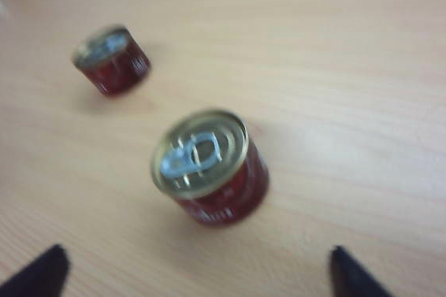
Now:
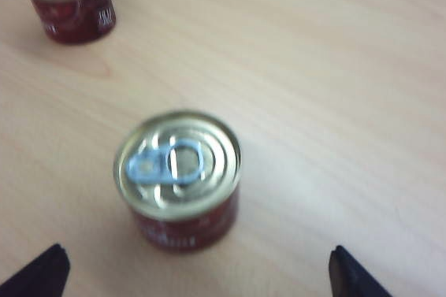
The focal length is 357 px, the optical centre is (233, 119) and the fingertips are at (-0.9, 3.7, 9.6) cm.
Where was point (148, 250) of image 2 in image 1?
[200, 229]
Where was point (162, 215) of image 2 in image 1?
[192, 195]
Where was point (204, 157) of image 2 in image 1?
[219, 144]
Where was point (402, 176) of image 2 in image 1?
[420, 107]
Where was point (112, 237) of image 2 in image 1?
[171, 227]
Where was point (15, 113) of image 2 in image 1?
[89, 159]
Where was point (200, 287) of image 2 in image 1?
[247, 247]
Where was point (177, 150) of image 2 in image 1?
[197, 144]
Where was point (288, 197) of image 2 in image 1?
[312, 157]
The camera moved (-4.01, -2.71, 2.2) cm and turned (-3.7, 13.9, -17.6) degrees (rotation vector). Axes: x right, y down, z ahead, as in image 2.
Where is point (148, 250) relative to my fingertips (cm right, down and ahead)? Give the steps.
Match in image 1: (200, 229)
Lens distortion: small
With the camera's turn undone = (200, 229) rotated by (3.7, -13.9, 17.6) degrees = (81, 181)
Shift in y = 181 - 250 = -69 px
Pixels from centre = 181 - 119 = 62 px
Depth = (focal length · move down - pixels from centre · move ahead) / shift = (357 · (-2.71) - 62 · 2.2) / (-69) = (-967.47 - 136.4) / (-69) = -1103.87 / (-69) = 16.0 cm
Right of the camera = (x - centre x) · depth / focal length = (148 - 233) · 16.0 / 357 = -3.8 cm
Down from the camera = (y - centre y) · depth / focal length = (250 - 119) · 16.0 / 357 = 5.9 cm
From the fingertips = (right, down, depth) - fingertips = (-3.8, 5.9, 16.0) - (-0.9, 3.7, 9.6) = (-2.9, 2.2, 6.4) cm
Would the fingertips close on that exact spot? no
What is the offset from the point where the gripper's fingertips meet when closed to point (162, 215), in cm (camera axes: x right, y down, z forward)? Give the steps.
Match in image 1: (192, 195)
Lens distortion: small
With the camera's turn undone = (192, 195) rotated by (3.7, -13.9, 17.6) degrees = (83, 145)
Shift in x = 83 - 162 = -79 px
Pixels from centre = 83 - 233 = -150 px
Depth = (focal length · move right - pixels from centre · move ahead) / shift = (357 · (-4.01) - (-150) · 2.2) / (-79) = (-1431.57 - (-330)) / (-79) = -1101.57 / (-79) = 13.9 cm
Right of the camera = (x - centre x) · depth / focal length = (162 - 233) · 13.9 / 357 = -2.8 cm
Down from the camera = (y - centre y) · depth / focal length = (215 - 119) · 13.9 / 357 = 3.7 cm
From the fingertips = (right, down, depth) - fingertips = (-2.8, 3.7, 13.9) - (-0.9, 3.7, 9.6) = (-1.9, 0.0, 4.3) cm
Would the fingertips close on that exact spot? no
